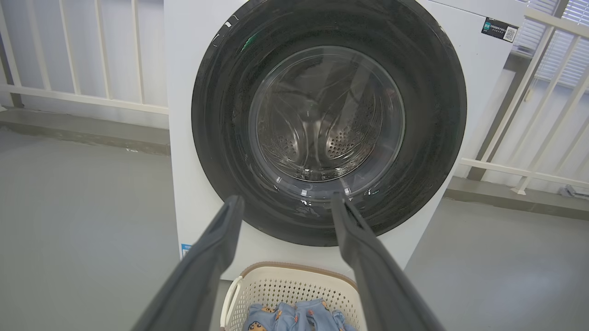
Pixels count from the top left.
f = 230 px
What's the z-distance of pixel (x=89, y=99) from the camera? ~107.3 cm
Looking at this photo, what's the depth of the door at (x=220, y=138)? ~39.7 cm
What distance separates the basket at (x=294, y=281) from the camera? ~52.4 cm
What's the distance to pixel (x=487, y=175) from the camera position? ~125.4 cm
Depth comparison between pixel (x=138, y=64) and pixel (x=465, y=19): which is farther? pixel (x=138, y=64)
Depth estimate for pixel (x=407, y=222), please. ~49.6 cm
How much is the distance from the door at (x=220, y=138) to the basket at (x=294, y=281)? ~36.7 cm
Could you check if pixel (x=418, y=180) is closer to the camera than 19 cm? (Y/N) N
